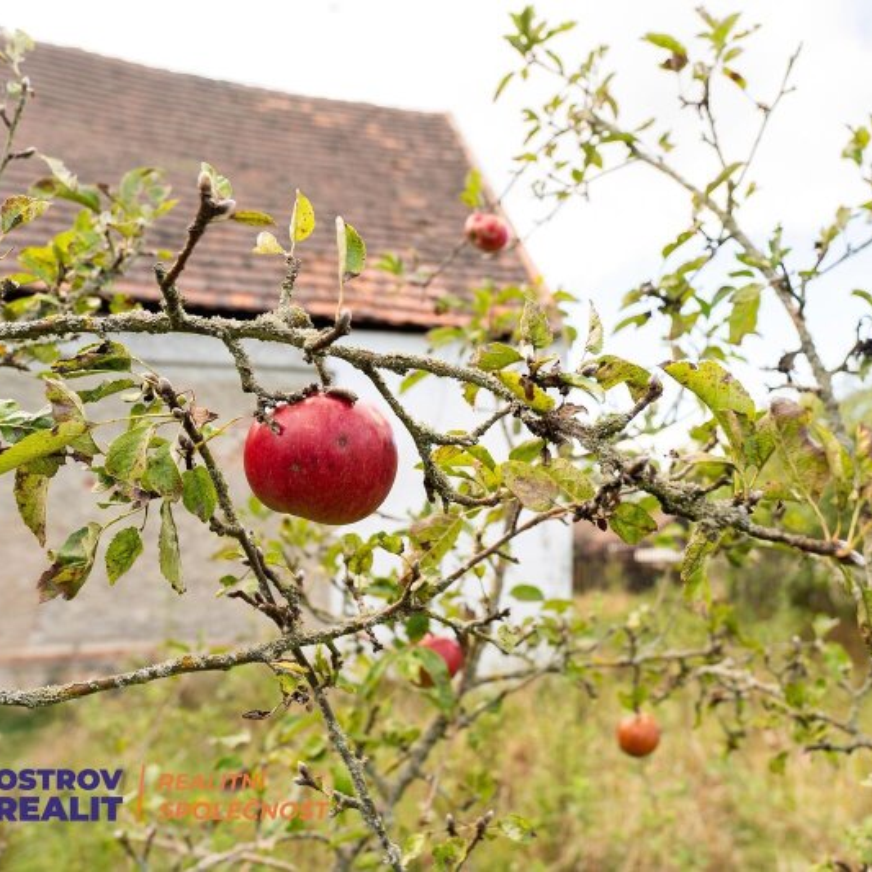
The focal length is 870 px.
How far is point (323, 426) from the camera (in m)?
0.470
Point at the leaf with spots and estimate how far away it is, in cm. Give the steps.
Position in the image: (170, 548)
Edges: (164, 501), (177, 593)
Span in the image = sqrt((177 - 164)**2 + (593 - 501)**2) = 93 px
True span ~ 4.5 cm
Distance = focal length * true span / span in the image = 870 * 4.5 / 93 = 42.1 cm
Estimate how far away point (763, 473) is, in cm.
40.5
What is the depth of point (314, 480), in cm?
47.2
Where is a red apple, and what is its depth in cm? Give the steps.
Position in the image: (323, 458)
Edges: (242, 462), (395, 457)
Span in the image = sqrt((395 - 242)**2 + (462 - 457)**2) = 153 px
True span ~ 8.3 cm
Distance = focal length * true span / span in the image = 870 * 8.3 / 153 = 47.2 cm
